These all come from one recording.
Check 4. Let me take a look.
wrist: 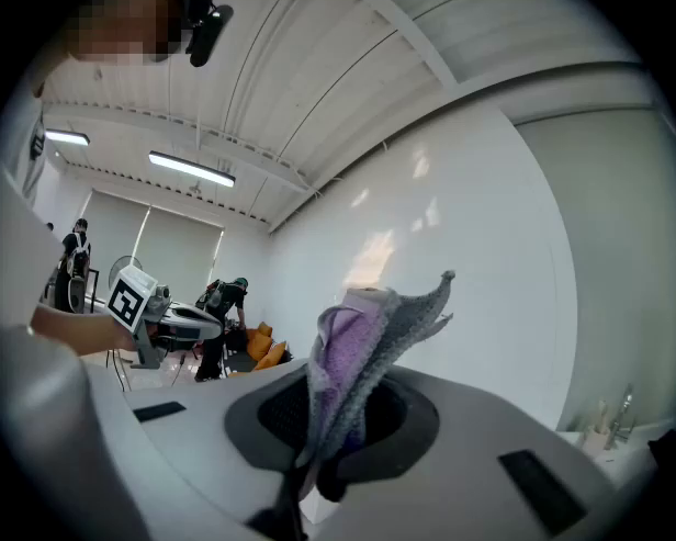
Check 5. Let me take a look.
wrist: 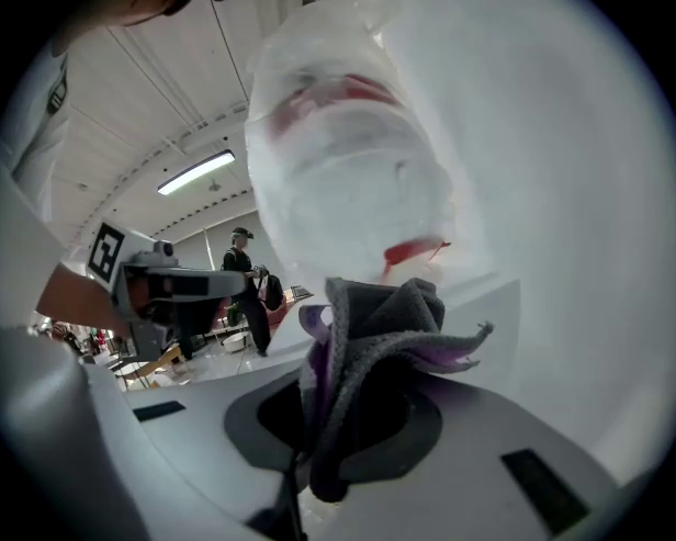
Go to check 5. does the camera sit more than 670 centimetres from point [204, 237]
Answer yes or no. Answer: No
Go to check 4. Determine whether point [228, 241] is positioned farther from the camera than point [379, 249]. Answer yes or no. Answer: Yes
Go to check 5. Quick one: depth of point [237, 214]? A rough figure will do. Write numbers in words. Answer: Three hundred thirty-four centimetres
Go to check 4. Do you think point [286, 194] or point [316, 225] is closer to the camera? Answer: Point [316, 225]
